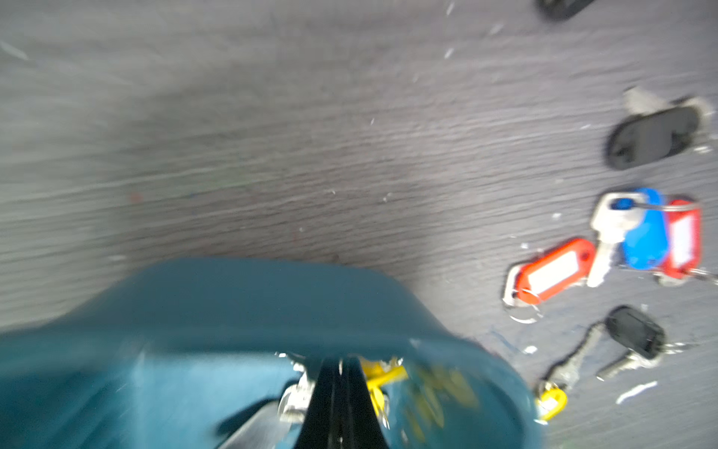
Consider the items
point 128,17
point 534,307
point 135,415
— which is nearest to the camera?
point 128,17

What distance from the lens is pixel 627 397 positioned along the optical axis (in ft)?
0.592

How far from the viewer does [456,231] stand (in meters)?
0.125

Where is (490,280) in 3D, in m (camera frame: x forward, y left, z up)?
(0.136, -0.077, -0.028)

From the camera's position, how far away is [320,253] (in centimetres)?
11.9

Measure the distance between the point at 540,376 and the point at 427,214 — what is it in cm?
13.6

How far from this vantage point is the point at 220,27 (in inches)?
3.54

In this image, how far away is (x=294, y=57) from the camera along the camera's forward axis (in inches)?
3.77

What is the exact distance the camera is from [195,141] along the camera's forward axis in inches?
3.90

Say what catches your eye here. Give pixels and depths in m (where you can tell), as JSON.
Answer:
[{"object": "keys", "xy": [383, 375], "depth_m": 0.127}, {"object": "storage box", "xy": [232, 306]}]

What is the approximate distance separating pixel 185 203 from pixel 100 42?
0.057 meters

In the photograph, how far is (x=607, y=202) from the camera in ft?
0.428

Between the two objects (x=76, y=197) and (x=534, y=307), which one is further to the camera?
(x=534, y=307)

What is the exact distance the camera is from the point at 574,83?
0.369 ft

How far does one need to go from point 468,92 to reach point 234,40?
3.75 inches

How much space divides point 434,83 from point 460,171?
38 mm

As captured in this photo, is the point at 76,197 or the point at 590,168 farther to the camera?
the point at 590,168

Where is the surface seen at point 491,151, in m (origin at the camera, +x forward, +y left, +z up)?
(0.116, -0.066, 0.032)
